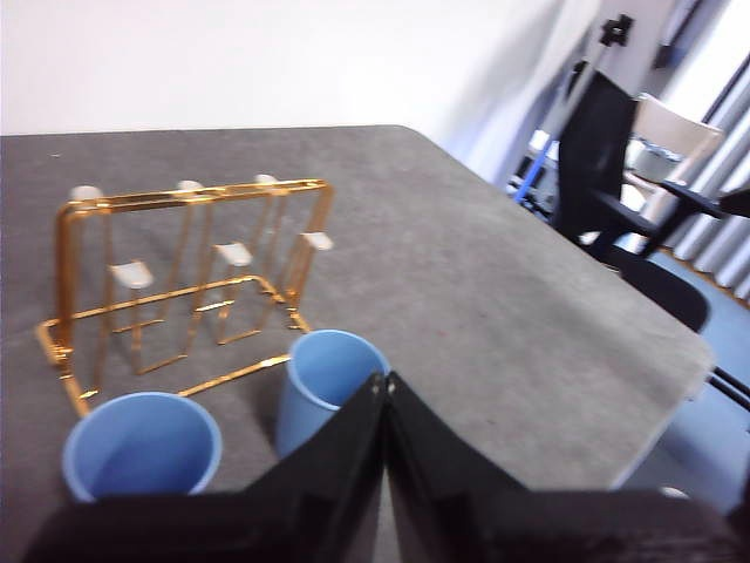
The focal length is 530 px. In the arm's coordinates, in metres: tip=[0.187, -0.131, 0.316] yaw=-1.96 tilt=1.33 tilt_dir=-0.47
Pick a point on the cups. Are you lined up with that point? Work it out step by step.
Cups: at (141, 443)
Where the gripper would land if lowered straight down: below the image
Error right in the image: about -0.093 m
Error up in the image: about 0.136 m
Image right, in the arm's axes = (cos(yaw), sin(yaw)) = (cos(-1.96), sin(-1.96)) = (-0.379, -0.925)
Image up, in the arm's axes = (-sin(yaw), cos(yaw)) = (0.925, -0.379)
Move = error right * image right + error up * image up = -0.093 * (-0.379, -0.925) + 0.136 * (0.925, -0.379) = (0.161, 0.034) m
Target = tip + move = (0.187, -0.131) + (0.161, 0.034) = (0.348, -0.097) m
Distance to move = sqrt(0.161^2 + 0.034^2) = 0.165 m
Lined up (within 0.02 m)? 0.165 >= 0.02, so no
